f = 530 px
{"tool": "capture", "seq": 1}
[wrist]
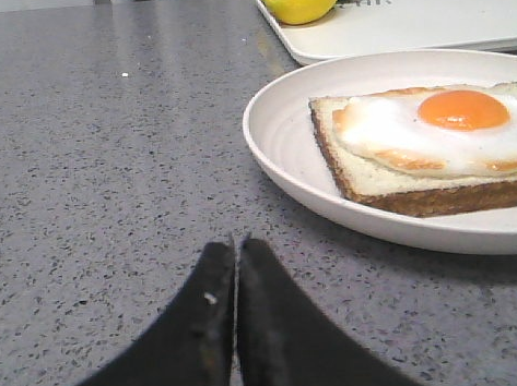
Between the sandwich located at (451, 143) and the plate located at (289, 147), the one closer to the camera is the sandwich.
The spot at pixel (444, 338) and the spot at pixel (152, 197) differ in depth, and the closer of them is the spot at pixel (444, 338).
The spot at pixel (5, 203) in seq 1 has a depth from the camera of 27.2 cm.
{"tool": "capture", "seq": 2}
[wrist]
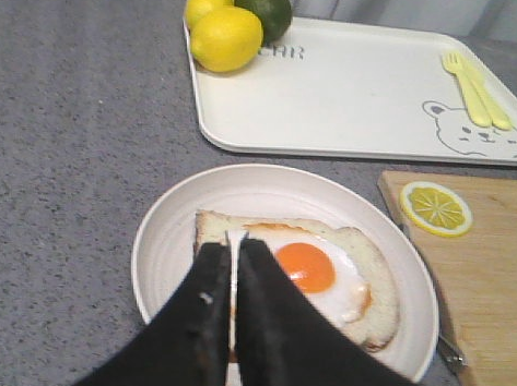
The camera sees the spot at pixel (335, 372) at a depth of 7.1 cm.
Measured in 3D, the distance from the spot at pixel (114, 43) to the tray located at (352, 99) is 25.8 cm.
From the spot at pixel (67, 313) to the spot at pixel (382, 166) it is 30.3 cm.
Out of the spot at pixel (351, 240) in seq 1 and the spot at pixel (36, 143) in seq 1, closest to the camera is the spot at pixel (351, 240) in seq 1.
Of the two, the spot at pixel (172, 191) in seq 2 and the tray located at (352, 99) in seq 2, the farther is the tray located at (352, 99) in seq 2.
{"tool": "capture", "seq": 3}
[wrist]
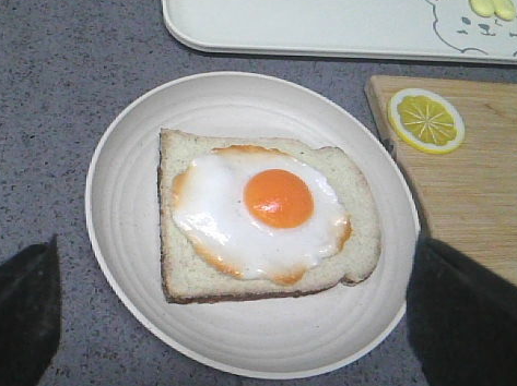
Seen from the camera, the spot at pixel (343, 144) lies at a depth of 36.4 cm.
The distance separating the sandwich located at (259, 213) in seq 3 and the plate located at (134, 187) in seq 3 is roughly 7.9 cm.
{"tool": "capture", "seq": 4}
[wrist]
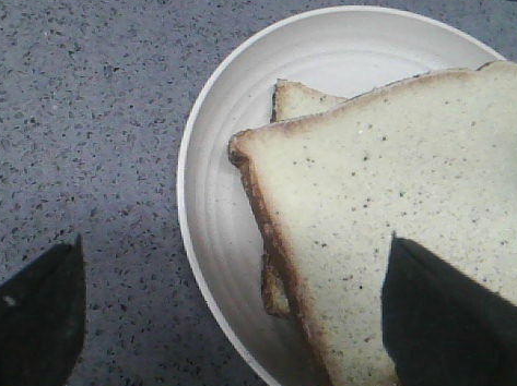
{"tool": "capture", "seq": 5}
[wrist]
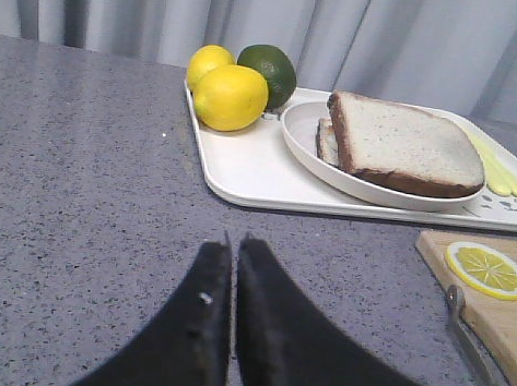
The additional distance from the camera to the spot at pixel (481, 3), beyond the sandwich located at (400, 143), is 22.5 cm.
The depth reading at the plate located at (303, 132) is 57.1 cm.
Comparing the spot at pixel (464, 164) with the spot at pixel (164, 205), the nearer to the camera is the spot at pixel (164, 205).
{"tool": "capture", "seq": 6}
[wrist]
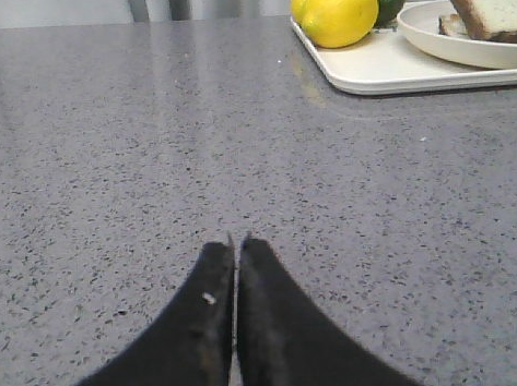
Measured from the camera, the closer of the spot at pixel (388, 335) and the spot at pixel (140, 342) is the spot at pixel (140, 342).
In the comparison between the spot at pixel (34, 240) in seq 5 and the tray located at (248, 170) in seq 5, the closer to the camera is the spot at pixel (34, 240) in seq 5.
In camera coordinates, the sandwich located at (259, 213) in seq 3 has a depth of 30.9 cm.
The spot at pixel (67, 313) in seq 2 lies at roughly 32.3 cm from the camera.
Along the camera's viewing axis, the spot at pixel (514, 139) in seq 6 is 33.3 cm out.
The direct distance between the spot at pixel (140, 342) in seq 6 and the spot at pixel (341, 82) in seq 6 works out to 35.4 cm.
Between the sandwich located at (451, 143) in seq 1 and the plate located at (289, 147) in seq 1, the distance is 8.3 cm.
